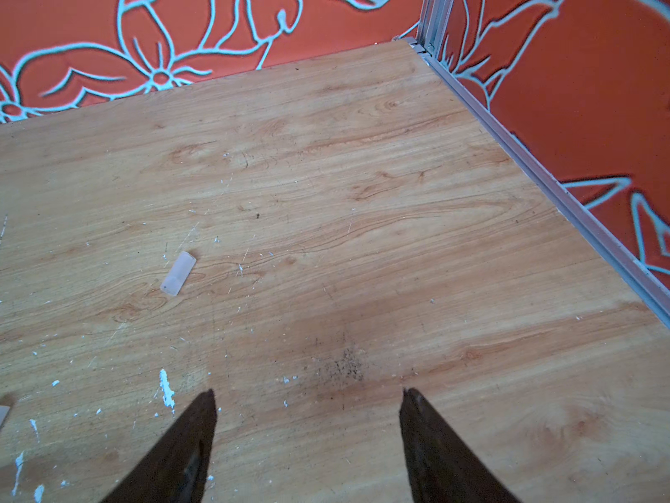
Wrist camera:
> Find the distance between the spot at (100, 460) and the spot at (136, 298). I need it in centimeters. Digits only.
11.3
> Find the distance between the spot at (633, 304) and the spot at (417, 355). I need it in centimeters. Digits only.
17.6
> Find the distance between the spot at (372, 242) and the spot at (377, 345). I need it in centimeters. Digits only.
9.1
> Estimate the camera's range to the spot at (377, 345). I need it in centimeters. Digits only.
22.5
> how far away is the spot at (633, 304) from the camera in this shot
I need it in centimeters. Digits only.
24.6
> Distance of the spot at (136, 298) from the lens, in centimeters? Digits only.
24.0
